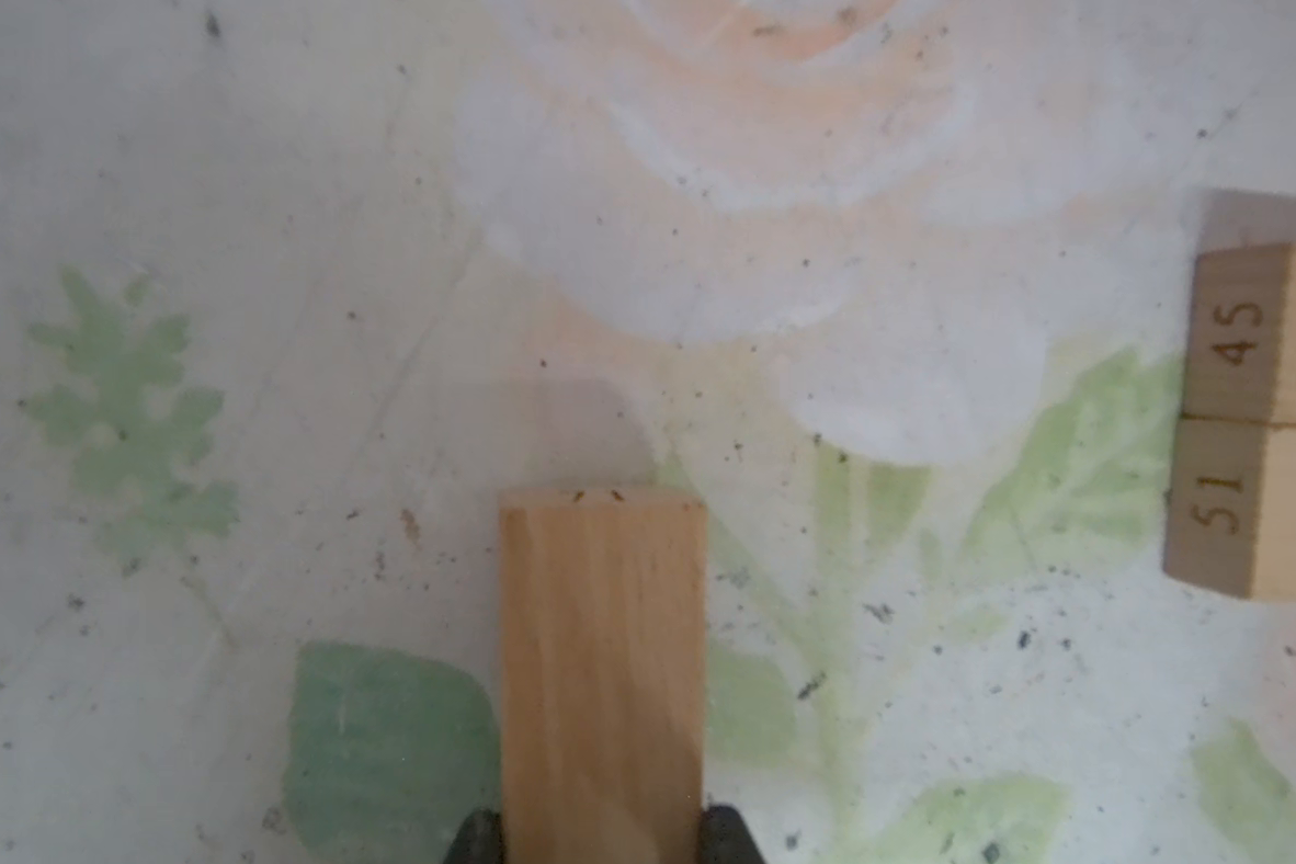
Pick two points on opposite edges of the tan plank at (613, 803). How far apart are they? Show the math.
Physical size ≈ 2.3 cm
Edge pixels: (503, 803), (701, 803)
Size in the image = 701 - 503 = 198 px
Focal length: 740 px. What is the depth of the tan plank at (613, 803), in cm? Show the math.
Distance = focal length × physical size / size in the image = 740 × 2.3 / 198 = 8.6 cm
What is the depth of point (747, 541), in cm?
10.9
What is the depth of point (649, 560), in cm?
8.7
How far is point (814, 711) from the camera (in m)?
0.113
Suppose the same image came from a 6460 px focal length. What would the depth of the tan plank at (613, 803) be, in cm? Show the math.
Distance = focal length × physical size / size in the image = 6460 × 2.3 / 198 = 75.0 cm
